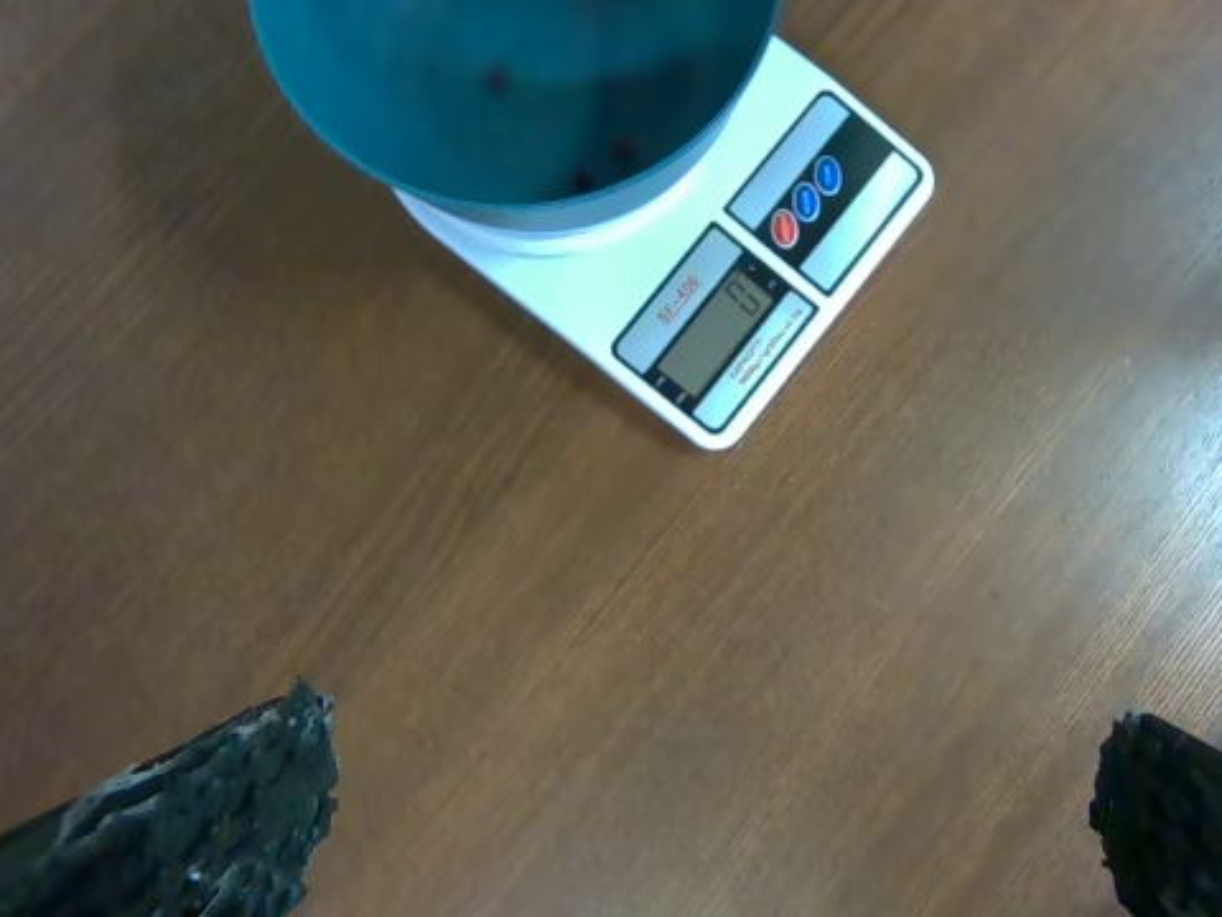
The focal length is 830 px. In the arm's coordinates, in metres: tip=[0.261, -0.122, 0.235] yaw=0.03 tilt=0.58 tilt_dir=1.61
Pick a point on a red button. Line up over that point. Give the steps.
Red button: pixel (787, 230)
Where the gripper would land: (729, 614)
Gap right in the image ≈ 0.023 m
Gap up in the image ≈ 0.154 m
Image right, in the arm's axes = (cos(yaw), sin(yaw)) = (cos(0.03), sin(0.03)) = (1.000, 0.030)
Image up, in the arm's axes = (-sin(yaw), cos(yaw)) = (-0.030, 1.000)
Move = gap right * image right + gap up * image up = 0.023 * (1.000, 0.030) + 0.154 * (-0.030, 1.000) = (0.018, 0.155) m
Goal = tip + move = (0.261, -0.122) + (0.018, 0.155) = (0.279, 0.033) m
Distance to move = sqrt(0.018^2 + 0.155^2) = 0.156 m
Lined up already (within 0.02 m)? 0.156 >= 0.02, so no
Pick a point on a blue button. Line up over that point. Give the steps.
Blue button: pixel (826, 169)
Where the gripper would land: (729, 614)
Gap right in the image ≈ 0.038 m
Gap up in the image ≈ 0.181 m
Image right, in the arm's axes = (cos(yaw), sin(yaw)) = (cos(0.03), sin(0.03)) = (1.000, 0.030)
Image up, in the arm's axes = (-sin(yaw), cos(yaw)) = (-0.030, 1.000)
Move = gap right * image right + gap up * image up = 0.038 * (1.000, 0.030) + 0.181 * (-0.030, 1.000) = (0.033, 0.182) m
Goal = tip + move = (0.261, -0.122) + (0.033, 0.182) = (0.294, 0.060) m
Distance to move = sqrt(0.033^2 + 0.182^2) = 0.185 m
Lined up already (within 0.02 m)? 0.185 >= 0.02, so no
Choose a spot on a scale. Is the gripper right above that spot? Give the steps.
Scale: pixel (696, 291)
Where the gripper would land: (729, 614)
Gap right in the image ≈ -0.014 m
Gap up in the image ≈ 0.128 m
Image right, in the arm's axes = (cos(yaw), sin(yaw)) = (cos(0.03), sin(0.03)) = (1.000, 0.030)
Image up, in the arm's axes = (-sin(yaw), cos(yaw)) = (-0.030, 1.000)
Move = gap right * image right + gap up * image up = -0.014 * (1.000, 0.030) + 0.128 * (-0.030, 1.000) = (-0.018, 0.128) m
Goal = tip + move = (0.261, -0.122) + (-0.018, 0.128) = (0.243, 0.006) m
Distance to move = sqrt((-0.018)^2 + 0.128^2) = 0.129 m
Lined up (within 0.02 m)? 0.129 >= 0.02, so no
